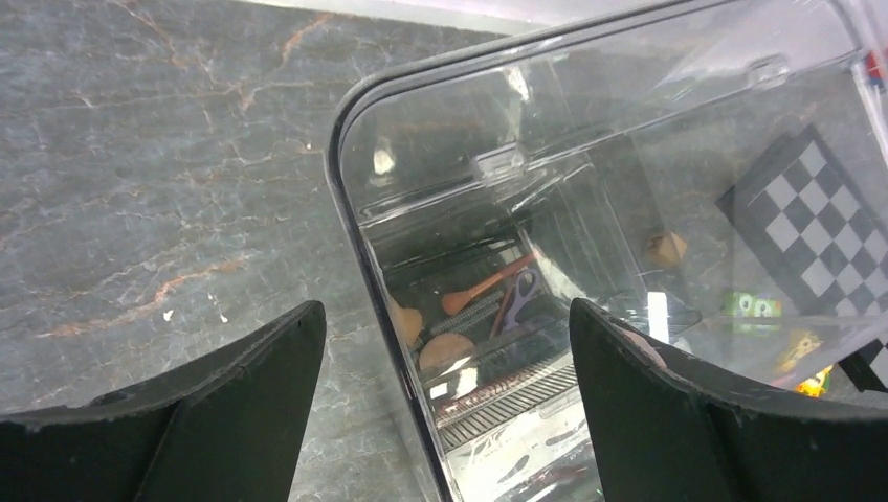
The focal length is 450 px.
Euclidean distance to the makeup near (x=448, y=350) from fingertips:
29.2 cm.
